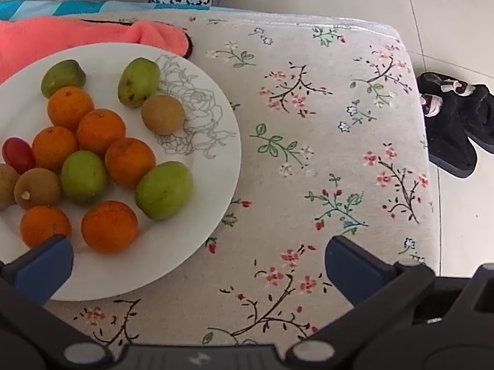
- the white plate camera distance: 26 cm
- the large green fruit located at x=83, y=169 - width: 3 cm
- the floral cover located at x=324, y=96 distance from the large green fruit located at x=83, y=169: 19 cm
- measured depth of the floral cover: 29 cm
